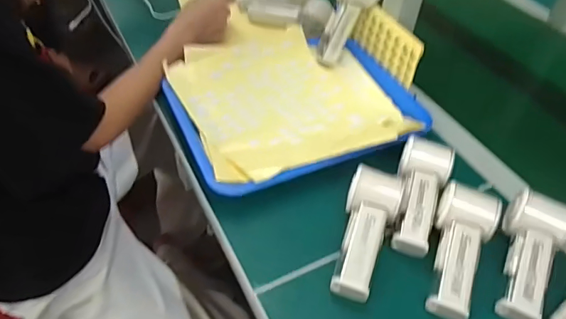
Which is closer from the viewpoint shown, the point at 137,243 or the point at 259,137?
the point at 259,137

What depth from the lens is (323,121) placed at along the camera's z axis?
24.42 inches

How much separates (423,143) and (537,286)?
0.658 feet

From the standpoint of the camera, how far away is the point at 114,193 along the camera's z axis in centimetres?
83.9

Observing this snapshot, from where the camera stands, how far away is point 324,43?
28.11 inches

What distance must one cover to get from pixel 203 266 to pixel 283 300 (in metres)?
0.712

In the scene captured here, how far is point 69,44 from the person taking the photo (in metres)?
1.689

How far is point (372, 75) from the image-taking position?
2.313ft

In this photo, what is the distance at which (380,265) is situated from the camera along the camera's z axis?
48.7 cm

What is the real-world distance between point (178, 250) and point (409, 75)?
78.6cm

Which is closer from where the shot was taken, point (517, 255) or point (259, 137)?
point (517, 255)

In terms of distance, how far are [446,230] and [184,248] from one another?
855 mm

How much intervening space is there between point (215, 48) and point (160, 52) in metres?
0.081

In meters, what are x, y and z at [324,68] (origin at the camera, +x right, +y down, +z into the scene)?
(0.069, -0.149, 0.720)

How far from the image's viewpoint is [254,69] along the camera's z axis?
690mm

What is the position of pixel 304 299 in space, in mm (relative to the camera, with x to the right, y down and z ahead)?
(23, 148, 461)

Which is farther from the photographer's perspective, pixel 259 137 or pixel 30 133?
pixel 30 133

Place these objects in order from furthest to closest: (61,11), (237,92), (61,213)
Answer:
(61,11) > (61,213) > (237,92)

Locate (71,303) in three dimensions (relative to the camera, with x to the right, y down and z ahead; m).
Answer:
(-0.335, 0.228, 0.688)

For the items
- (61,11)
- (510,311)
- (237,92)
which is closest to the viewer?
(510,311)

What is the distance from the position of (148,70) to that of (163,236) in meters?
0.651

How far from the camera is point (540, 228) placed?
0.482 metres

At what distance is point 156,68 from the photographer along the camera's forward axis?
0.646 metres
